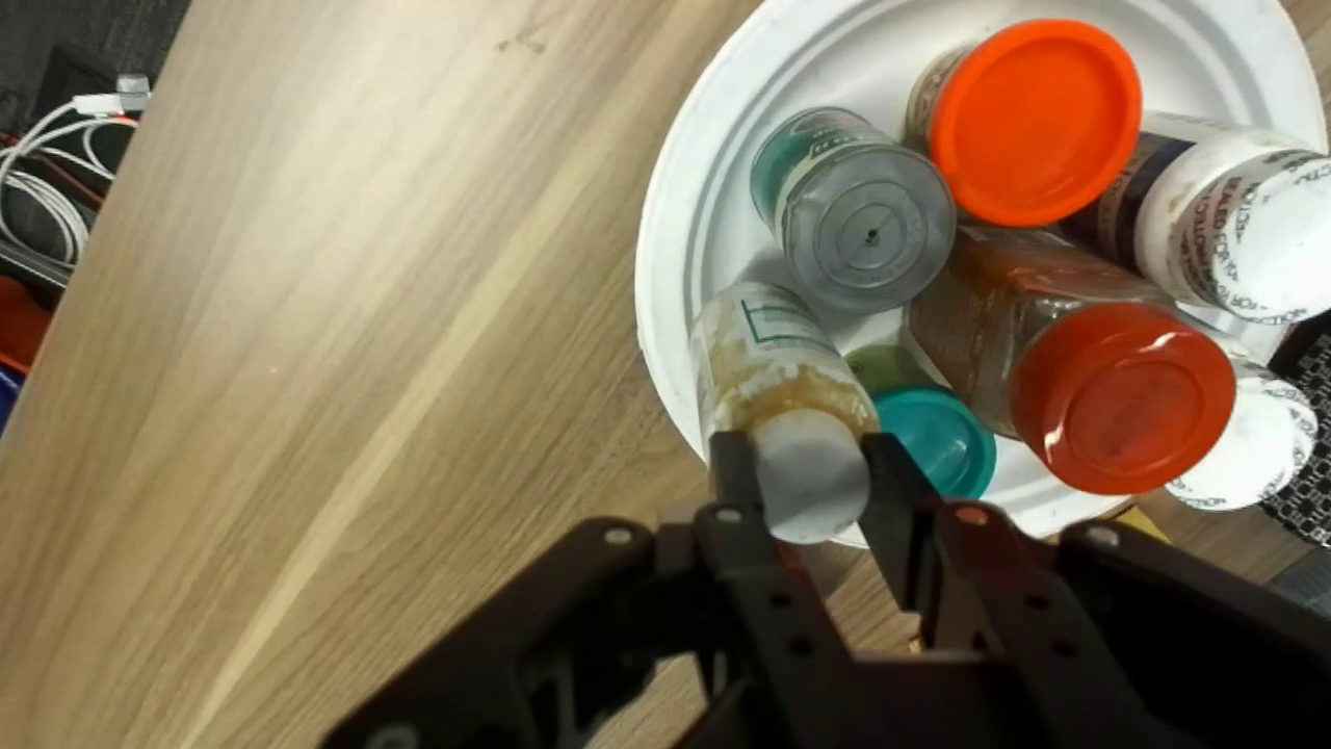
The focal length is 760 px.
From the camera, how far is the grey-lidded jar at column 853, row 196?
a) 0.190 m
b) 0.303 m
a
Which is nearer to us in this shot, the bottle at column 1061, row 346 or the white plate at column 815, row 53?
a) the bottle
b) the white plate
a
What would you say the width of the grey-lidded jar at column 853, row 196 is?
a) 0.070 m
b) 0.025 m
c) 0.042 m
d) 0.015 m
c
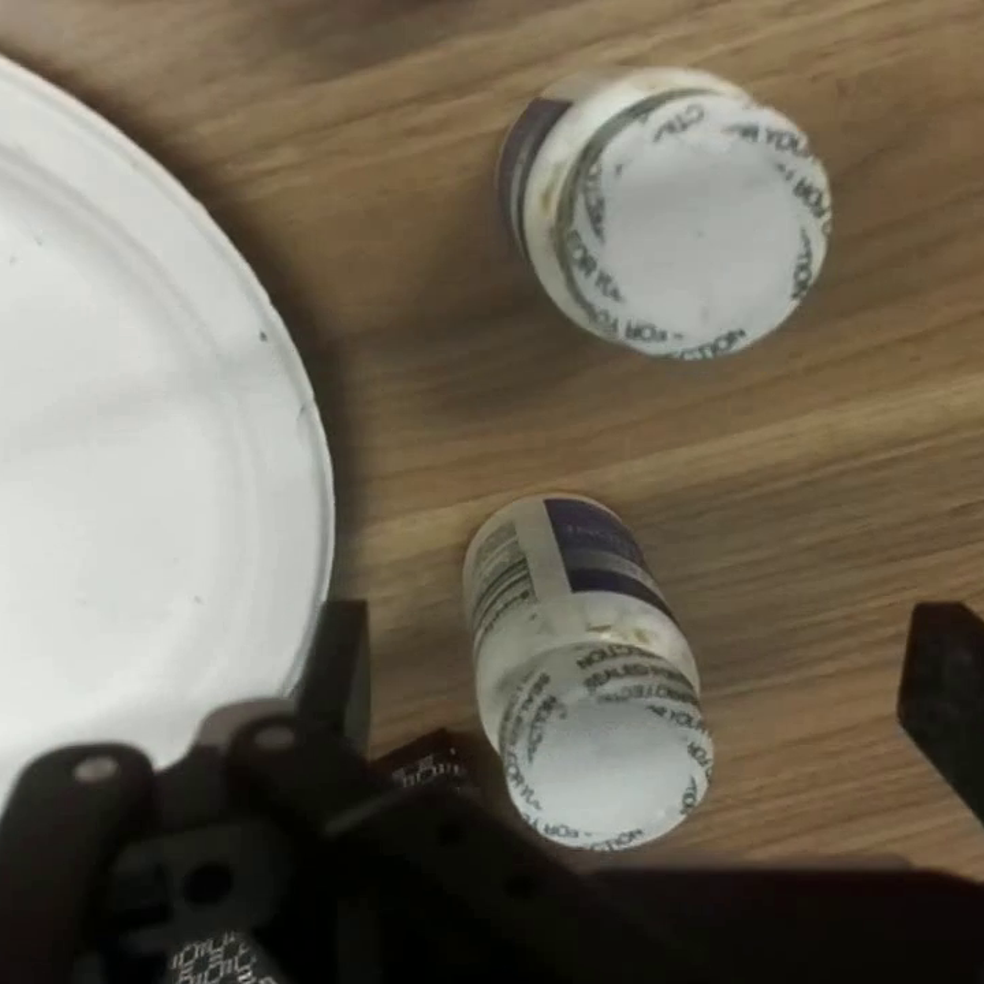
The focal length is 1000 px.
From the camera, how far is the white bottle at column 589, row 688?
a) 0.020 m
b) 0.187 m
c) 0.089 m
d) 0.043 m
b
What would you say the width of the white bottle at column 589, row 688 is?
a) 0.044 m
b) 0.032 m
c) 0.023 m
a
